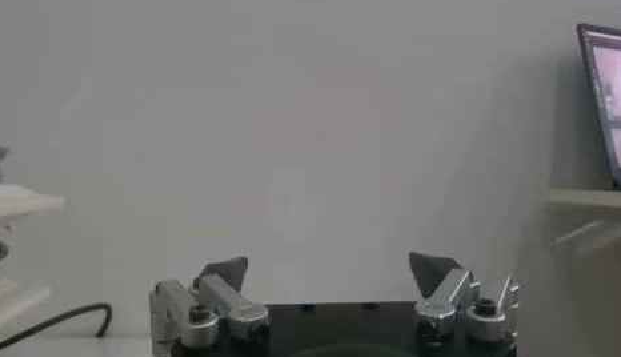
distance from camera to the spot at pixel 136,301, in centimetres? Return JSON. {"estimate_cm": 56.1}
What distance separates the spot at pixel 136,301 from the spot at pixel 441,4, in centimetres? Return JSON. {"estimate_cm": 61.0}
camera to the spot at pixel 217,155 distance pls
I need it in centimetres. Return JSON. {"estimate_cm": 58.9}
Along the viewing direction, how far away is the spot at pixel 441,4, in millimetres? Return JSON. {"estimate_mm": 670}
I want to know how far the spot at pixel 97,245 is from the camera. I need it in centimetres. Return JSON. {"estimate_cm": 55.5}
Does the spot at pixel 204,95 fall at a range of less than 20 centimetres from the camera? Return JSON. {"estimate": false}
